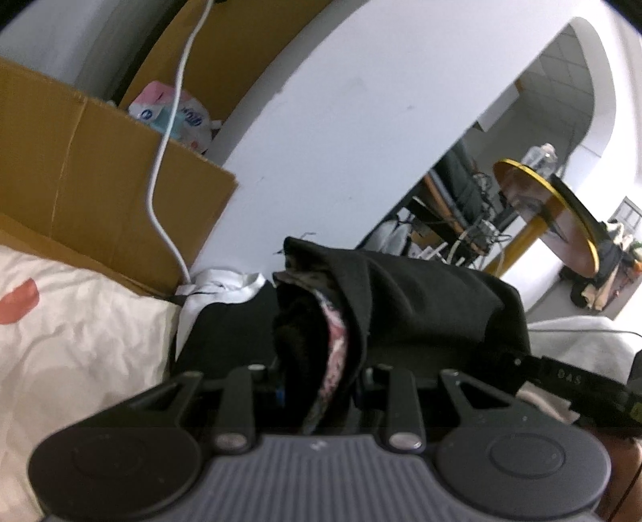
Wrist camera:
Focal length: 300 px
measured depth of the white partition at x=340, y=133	0.32 m
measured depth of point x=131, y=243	0.34 m
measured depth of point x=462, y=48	0.26 m
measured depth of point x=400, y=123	0.33 m
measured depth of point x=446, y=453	0.05 m
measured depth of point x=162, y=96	0.45 m
